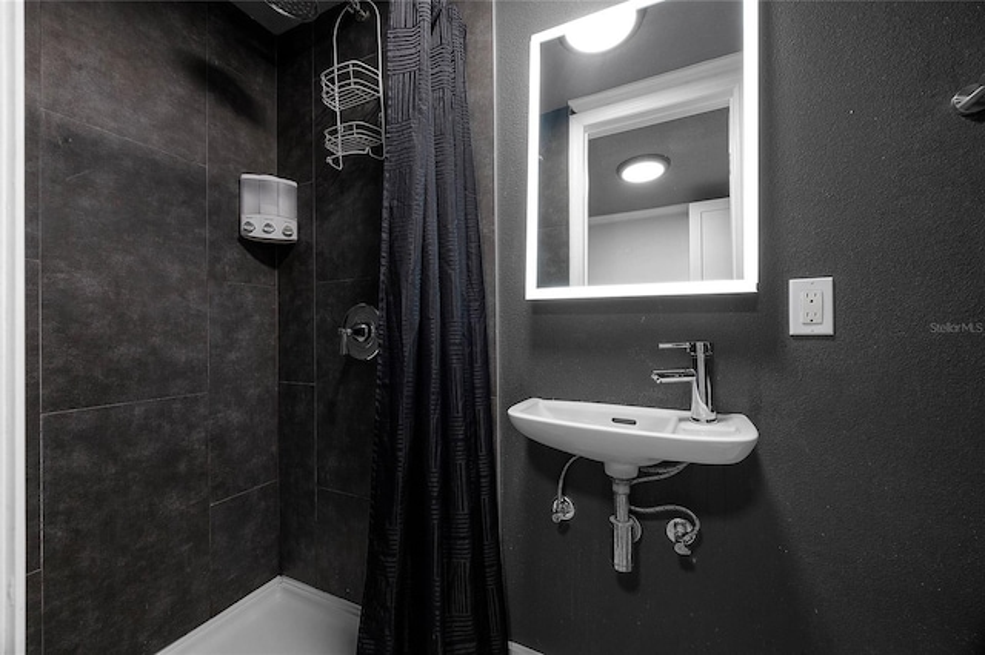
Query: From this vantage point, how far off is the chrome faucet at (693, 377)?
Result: ~99 centimetres
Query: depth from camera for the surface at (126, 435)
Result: ~118 centimetres
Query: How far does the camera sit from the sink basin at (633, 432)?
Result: ~89 centimetres
